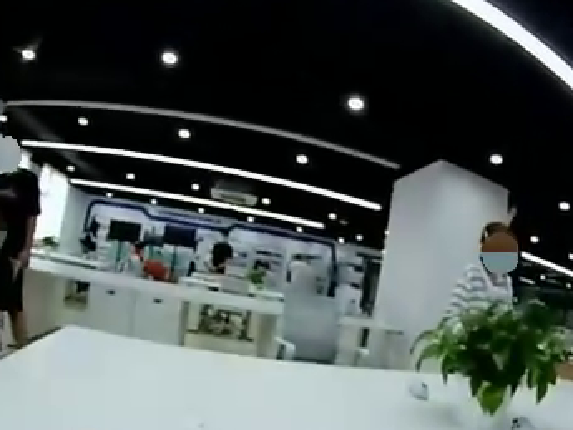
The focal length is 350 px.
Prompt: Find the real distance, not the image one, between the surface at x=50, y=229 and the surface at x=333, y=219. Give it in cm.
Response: I get 509.5 cm.

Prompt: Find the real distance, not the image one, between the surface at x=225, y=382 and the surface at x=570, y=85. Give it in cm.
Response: I get 216.9 cm.

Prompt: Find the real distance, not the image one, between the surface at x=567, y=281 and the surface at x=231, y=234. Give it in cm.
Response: I get 563.7 cm.

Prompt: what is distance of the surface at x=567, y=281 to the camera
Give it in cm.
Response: Looks like 437.9 cm.

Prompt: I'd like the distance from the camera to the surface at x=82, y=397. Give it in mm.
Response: It's about 509 mm away.

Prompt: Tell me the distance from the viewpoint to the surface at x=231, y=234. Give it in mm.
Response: Estimated at 5503 mm.

